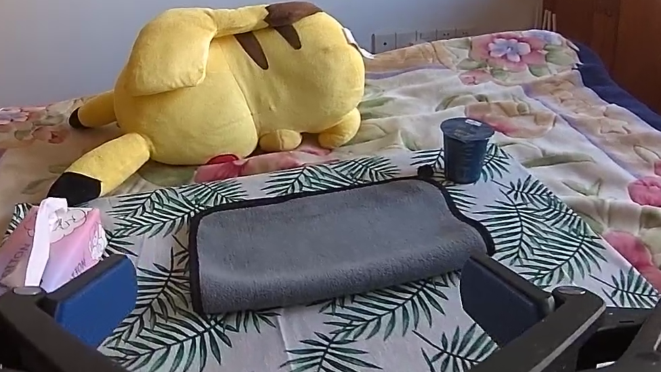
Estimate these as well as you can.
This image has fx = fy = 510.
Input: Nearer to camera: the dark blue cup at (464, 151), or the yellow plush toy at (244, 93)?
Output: Closer: the dark blue cup
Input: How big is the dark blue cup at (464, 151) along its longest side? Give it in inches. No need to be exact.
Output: It's about 3 inches long.
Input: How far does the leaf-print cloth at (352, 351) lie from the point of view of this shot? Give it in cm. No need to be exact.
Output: About 39 centimetres.
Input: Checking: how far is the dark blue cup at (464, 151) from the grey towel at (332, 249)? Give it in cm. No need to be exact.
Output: It's about 22 centimetres.
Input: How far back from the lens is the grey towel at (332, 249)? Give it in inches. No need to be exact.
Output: I'd say 20 inches.
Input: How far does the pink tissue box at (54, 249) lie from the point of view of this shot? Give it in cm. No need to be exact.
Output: That's 44 centimetres.
